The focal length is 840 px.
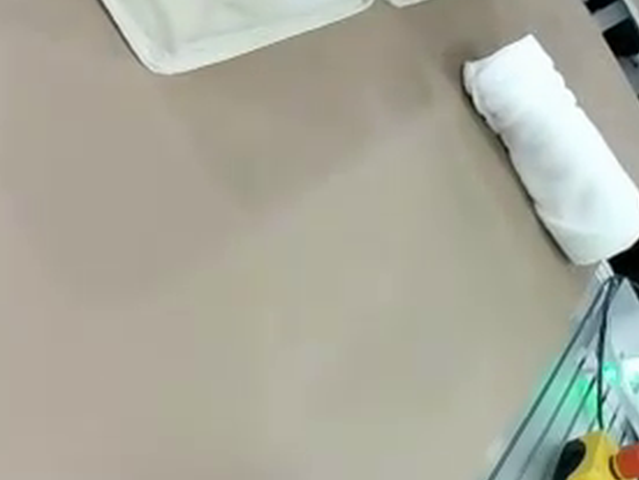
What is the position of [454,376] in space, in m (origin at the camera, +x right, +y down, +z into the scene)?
(0.091, 0.092, 0.556)

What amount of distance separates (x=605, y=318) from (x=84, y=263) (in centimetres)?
87.8

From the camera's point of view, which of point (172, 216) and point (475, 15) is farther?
point (475, 15)

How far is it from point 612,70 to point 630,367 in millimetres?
415

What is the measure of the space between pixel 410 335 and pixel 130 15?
26.5cm

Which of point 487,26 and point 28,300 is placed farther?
point 487,26

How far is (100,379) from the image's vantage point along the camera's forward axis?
36.2cm

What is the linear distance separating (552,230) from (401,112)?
0.198 m

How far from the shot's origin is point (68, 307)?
1.199 ft

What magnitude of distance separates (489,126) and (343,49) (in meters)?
0.191

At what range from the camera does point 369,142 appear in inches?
23.40

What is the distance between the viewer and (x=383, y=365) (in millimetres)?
507

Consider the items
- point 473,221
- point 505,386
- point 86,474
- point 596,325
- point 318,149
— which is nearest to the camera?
point 86,474

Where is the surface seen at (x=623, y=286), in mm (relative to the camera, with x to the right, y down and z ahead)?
(446, 66, 1177)

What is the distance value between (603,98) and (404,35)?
1.477ft

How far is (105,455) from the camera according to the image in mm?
347

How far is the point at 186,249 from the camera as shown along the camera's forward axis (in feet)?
1.414

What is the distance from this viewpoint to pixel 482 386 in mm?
575

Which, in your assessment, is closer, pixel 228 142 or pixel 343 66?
pixel 228 142

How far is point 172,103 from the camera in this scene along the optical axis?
466mm

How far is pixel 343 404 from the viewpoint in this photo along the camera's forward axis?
0.468 m

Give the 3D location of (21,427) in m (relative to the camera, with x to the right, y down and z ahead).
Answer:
(-0.123, 0.075, 0.324)

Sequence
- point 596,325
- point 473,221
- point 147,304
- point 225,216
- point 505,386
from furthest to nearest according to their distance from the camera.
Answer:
point 596,325 > point 473,221 > point 505,386 > point 225,216 > point 147,304
